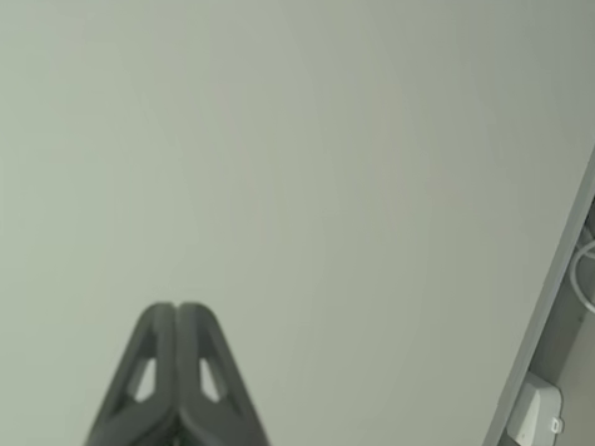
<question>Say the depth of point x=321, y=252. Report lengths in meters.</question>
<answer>0.747 m.</answer>
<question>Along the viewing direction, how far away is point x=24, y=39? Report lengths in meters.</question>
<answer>0.600 m.</answer>
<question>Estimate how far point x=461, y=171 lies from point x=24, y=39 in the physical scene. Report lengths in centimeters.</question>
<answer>48.8 cm.</answer>
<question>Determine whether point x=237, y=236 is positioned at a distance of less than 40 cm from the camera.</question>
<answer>No.</answer>
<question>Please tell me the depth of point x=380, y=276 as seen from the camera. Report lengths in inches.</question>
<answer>30.4 in.</answer>
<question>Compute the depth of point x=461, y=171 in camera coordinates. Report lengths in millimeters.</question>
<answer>731 mm.</answer>
